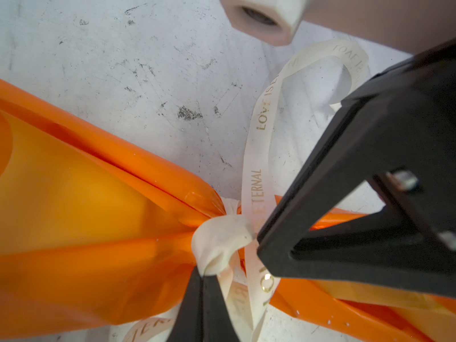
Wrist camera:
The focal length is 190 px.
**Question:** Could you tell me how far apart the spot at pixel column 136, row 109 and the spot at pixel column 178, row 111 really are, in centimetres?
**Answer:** about 4.5 centimetres

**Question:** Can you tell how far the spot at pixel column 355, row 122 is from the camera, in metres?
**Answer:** about 0.077 metres

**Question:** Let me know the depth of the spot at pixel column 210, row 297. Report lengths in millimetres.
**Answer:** about 73 millimetres

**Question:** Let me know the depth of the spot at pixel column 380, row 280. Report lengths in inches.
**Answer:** about 3.2 inches

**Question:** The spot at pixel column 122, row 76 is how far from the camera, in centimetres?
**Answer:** about 20.5 centimetres

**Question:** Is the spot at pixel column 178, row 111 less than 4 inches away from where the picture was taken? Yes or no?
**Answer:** no

